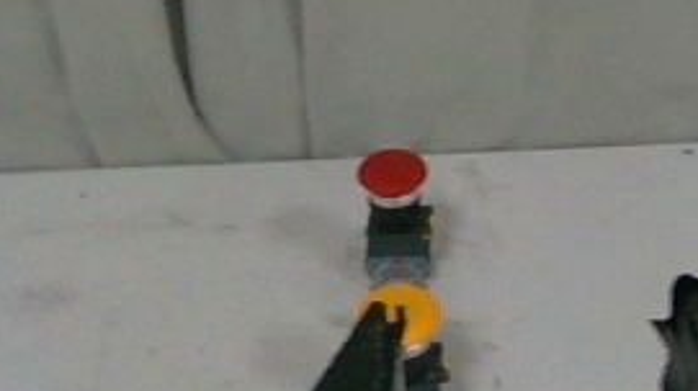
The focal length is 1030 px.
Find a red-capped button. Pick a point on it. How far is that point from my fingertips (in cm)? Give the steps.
Where the fingertips would meet: pixel (492, 317), depth ≈ 10.0 cm
Red-capped button: pixel (395, 171), depth ≈ 55.4 cm
Ahead = object depth − fingertip depth = 55.4 − 10.0 = 45.4 cm
Right of the fingertips ≈ -1.7 cm
Down from the fingertips ≈ 2.3 cm
Total distance = √(ahead² + right² + down²) = √(45.4² + (-1.7)² + 2.3²) = 45.5 cm
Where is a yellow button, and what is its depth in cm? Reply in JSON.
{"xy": [423, 317], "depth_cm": 45.7}
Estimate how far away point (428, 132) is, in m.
0.682
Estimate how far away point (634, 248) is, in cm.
60.5
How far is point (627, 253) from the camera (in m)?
0.601
